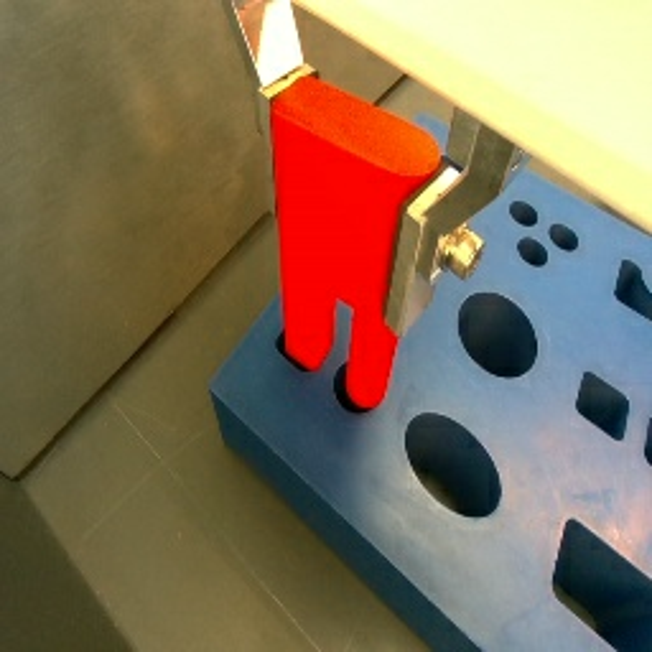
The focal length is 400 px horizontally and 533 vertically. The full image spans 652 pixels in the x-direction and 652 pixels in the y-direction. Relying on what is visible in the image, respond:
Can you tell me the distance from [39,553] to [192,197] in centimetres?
17.6

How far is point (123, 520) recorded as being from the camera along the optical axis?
0.689 ft

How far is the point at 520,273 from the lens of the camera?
0.235 metres

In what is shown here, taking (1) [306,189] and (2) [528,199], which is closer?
(1) [306,189]

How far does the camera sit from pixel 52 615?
0.163m

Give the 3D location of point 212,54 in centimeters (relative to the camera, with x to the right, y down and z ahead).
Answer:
(-7.5, -14.6, 28.0)

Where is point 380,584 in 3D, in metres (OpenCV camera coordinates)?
(0.029, 0.089, 0.184)

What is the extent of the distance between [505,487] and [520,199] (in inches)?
6.17

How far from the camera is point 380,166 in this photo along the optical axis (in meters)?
0.107

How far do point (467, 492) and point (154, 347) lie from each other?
200mm

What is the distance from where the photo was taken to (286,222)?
0.139 meters

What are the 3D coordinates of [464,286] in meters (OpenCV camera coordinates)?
(0.084, -0.018, 0.228)

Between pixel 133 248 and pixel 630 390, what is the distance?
28.6cm

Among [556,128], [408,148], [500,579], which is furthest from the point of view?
[500,579]

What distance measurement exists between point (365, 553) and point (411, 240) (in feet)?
0.384

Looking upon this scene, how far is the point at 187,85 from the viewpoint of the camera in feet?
0.881

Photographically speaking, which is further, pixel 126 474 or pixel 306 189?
pixel 126 474

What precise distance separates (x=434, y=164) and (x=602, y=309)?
179 millimetres

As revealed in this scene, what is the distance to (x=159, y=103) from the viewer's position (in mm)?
257

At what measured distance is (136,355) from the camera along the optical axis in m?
0.256

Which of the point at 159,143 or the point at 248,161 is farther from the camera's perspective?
the point at 248,161

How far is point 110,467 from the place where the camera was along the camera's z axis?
0.731 ft

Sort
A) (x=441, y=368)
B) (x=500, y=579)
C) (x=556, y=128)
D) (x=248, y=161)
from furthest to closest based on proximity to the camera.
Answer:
(x=248, y=161)
(x=441, y=368)
(x=500, y=579)
(x=556, y=128)
